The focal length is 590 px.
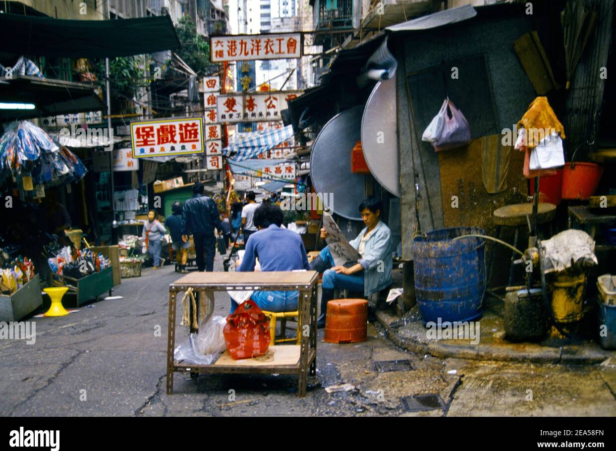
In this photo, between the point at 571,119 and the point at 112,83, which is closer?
the point at 571,119

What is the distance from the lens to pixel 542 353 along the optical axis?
5598 millimetres

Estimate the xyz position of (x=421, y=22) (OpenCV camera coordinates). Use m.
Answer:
(1.44, -2.56, 7.41)

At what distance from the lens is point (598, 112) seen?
6945 mm

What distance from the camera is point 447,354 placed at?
6108 mm

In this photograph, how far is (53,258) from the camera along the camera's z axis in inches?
435

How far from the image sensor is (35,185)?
11067mm

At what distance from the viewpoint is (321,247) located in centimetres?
1435

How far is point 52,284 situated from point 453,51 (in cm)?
822

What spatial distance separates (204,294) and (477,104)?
4.50 m

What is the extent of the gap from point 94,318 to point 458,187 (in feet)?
21.0

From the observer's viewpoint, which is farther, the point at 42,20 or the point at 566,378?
the point at 42,20

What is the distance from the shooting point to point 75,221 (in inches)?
757

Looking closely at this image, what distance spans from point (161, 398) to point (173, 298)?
3.05 feet

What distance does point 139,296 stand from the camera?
12.6 metres

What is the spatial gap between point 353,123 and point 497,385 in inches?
255

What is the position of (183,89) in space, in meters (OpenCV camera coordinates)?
(-6.88, -7.49, 32.36)

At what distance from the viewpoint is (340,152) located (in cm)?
1073

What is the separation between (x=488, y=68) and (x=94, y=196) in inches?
633

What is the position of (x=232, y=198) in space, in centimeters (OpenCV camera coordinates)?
(-315, -113, 2454)
